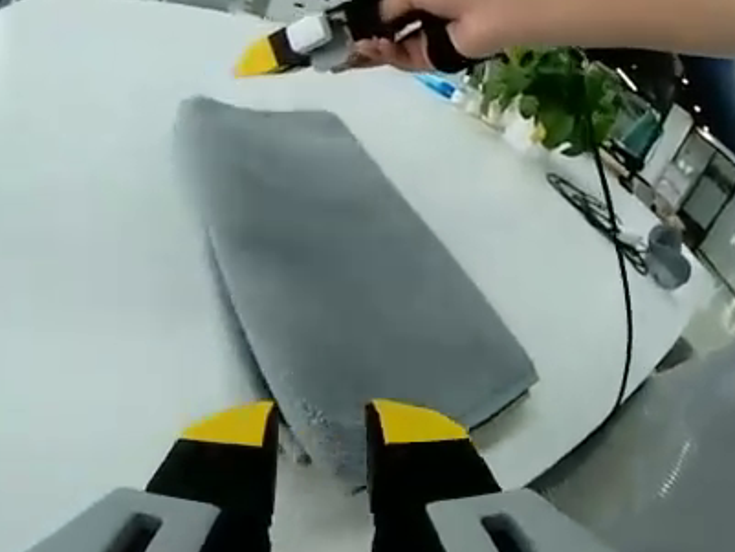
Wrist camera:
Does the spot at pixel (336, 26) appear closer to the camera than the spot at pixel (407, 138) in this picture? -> yes
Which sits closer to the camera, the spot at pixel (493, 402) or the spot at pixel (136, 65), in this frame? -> spot at pixel (493, 402)
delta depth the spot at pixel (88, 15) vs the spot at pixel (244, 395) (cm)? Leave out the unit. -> 31.8
